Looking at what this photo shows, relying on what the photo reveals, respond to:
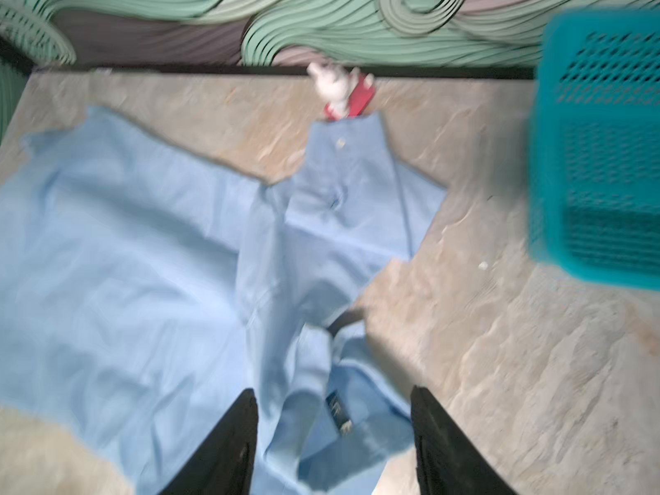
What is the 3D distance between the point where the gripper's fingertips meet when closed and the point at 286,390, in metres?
0.210

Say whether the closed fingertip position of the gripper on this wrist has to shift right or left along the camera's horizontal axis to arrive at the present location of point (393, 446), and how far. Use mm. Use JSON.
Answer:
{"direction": "right", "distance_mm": 61}

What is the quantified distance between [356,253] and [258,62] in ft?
1.174

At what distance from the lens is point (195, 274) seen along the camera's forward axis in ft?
1.242

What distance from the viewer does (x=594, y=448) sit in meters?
0.280

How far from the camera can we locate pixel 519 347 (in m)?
0.309

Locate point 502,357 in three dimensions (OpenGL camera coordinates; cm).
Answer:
(19.2, -11.5, -30.9)

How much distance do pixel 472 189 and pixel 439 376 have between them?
0.720 ft

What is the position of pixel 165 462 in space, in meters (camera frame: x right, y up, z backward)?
(-0.196, -0.240, -0.336)

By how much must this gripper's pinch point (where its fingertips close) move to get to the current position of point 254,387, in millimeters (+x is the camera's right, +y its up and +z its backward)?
(-73, -78, -177)

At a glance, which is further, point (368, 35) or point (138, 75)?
point (138, 75)

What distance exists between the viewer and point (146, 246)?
403mm

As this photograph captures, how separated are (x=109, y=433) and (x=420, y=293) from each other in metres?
0.421

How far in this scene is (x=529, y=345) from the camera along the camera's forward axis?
308mm

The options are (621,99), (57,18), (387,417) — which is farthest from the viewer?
(57,18)

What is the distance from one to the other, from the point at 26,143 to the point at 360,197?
1.936ft

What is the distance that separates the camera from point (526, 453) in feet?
0.943

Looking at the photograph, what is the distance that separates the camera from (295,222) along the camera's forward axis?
360mm

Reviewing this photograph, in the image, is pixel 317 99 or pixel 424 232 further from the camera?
pixel 317 99

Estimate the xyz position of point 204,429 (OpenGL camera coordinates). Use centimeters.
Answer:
(-14.8, -20.0, -33.1)

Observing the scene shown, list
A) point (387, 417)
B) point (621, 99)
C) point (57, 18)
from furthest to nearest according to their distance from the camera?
point (57, 18) → point (621, 99) → point (387, 417)

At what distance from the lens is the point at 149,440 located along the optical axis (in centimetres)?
34.5

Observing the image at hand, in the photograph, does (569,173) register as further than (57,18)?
No

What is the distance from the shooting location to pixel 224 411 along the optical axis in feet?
1.085

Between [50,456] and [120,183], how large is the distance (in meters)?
0.351

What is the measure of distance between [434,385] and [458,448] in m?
0.277

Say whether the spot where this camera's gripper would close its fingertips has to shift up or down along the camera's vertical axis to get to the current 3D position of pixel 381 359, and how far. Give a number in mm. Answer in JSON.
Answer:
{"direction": "down", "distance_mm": 74}
